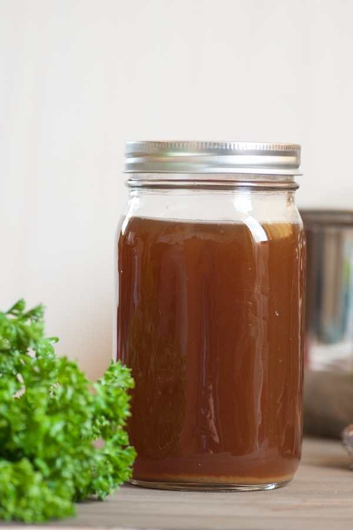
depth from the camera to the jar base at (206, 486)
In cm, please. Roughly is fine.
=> 65 centimetres, roughly.
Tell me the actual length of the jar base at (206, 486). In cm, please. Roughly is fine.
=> Roughly 8 centimetres at its longest.
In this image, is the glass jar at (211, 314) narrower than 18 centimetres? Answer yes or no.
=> Yes.
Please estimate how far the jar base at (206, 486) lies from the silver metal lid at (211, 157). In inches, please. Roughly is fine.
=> Roughly 6 inches in a straight line.
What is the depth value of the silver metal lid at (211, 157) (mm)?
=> Close to 643 millimetres.
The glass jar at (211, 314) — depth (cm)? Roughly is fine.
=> It's about 65 centimetres away.
